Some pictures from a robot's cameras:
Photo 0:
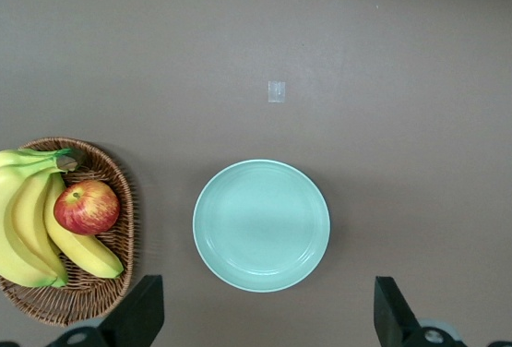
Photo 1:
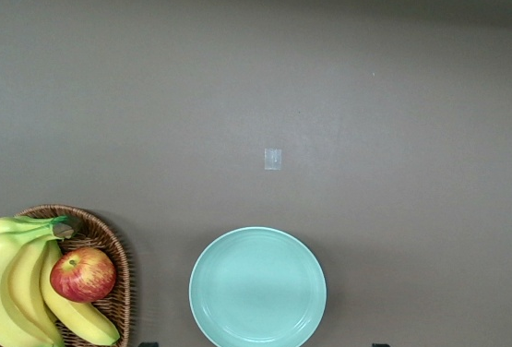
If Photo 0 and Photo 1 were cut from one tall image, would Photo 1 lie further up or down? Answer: up
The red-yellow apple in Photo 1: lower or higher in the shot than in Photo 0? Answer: lower
